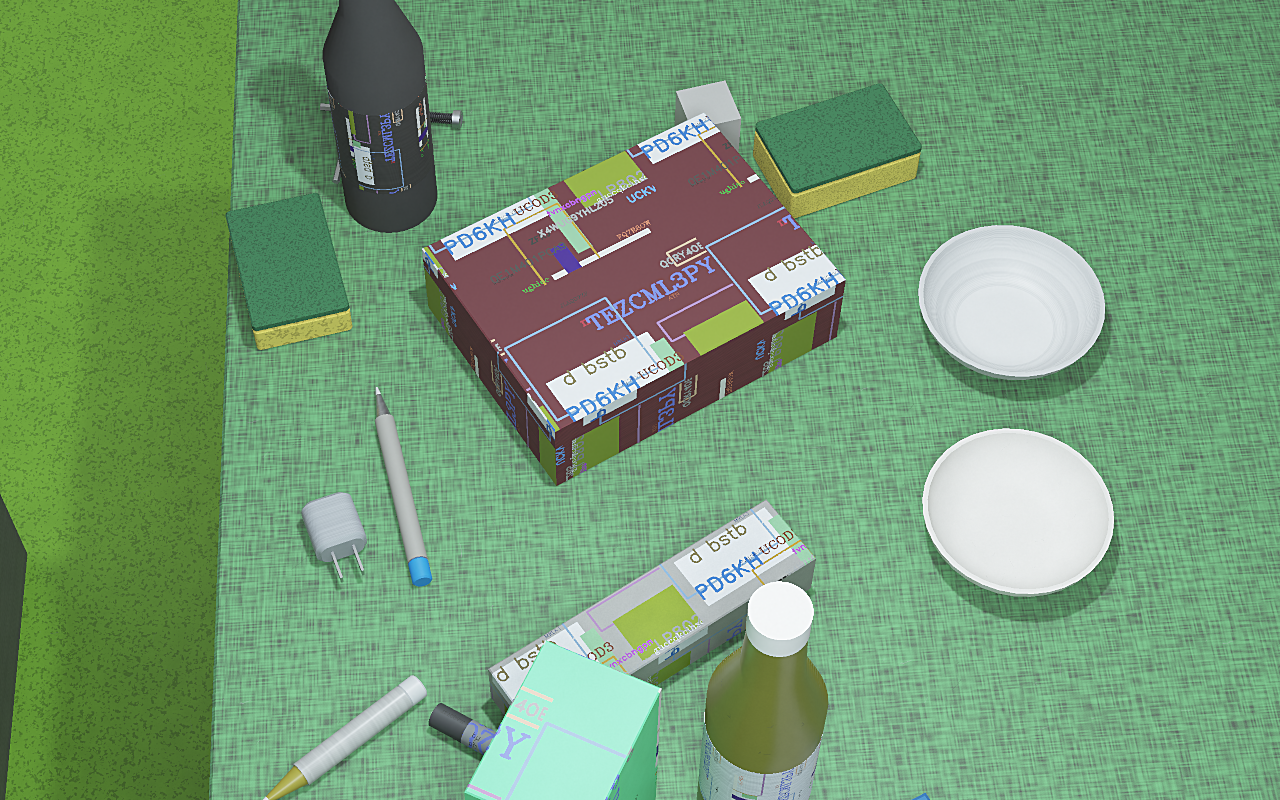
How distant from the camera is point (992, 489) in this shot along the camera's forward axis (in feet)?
4.241

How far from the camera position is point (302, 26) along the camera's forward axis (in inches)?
58.72

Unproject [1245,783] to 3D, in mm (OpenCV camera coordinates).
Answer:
(334, 211, 1197)

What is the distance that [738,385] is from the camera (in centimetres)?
132.9

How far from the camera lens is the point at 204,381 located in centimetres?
231.6

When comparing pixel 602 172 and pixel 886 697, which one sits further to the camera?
pixel 602 172

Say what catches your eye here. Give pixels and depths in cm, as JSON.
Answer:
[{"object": "bowl", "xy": [1017, 512], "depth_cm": 128.4}, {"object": "sponge", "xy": [836, 150], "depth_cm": 139.6}]

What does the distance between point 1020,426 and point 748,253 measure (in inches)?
7.74

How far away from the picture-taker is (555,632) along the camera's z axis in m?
1.200

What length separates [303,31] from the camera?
1.489 meters

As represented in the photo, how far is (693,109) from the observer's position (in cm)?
141.2

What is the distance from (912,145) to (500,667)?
1.483 feet

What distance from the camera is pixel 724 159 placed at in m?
1.353

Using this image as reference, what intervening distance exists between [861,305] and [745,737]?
1.315 feet

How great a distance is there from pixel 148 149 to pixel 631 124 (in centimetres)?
118.4

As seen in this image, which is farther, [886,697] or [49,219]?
[49,219]

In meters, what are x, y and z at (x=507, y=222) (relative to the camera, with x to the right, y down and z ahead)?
(-0.081, -0.108, 1.323)

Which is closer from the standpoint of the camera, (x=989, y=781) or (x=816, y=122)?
(x=989, y=781)
